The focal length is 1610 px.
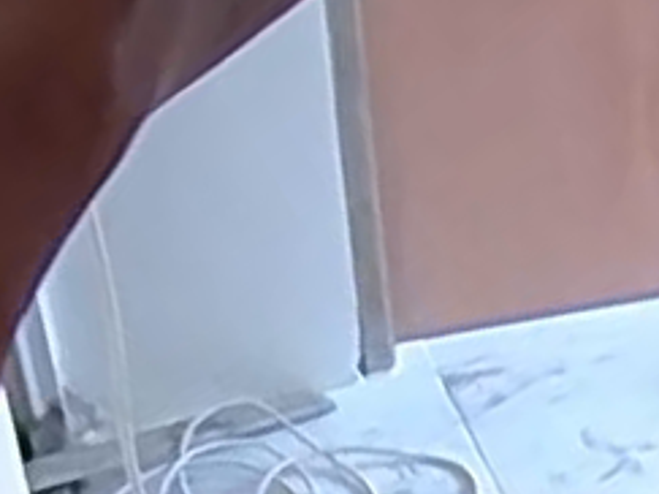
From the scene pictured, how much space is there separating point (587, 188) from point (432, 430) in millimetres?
522

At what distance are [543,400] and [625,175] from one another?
1.425 feet

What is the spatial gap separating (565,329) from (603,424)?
30.9 cm

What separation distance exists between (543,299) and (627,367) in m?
0.24

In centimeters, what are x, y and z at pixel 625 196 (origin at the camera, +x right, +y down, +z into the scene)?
(48.9, -8.4, 265.1)

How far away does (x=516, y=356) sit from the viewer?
8.465 feet

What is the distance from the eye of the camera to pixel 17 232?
1.012 ft

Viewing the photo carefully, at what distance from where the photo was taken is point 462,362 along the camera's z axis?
2.57 m

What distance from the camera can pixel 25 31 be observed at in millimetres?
314

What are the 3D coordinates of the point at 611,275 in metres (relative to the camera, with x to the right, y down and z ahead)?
(0.476, 0.047, 2.696)

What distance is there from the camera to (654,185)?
8.716ft

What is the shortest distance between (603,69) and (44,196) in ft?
7.56

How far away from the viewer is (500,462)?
2.28m

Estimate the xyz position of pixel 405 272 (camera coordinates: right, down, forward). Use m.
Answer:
(0.120, 0.041, 2.546)

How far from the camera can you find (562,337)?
262.5cm

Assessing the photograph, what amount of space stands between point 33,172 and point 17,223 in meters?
0.01

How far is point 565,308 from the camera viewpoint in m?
2.69

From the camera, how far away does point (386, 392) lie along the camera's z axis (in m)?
2.48
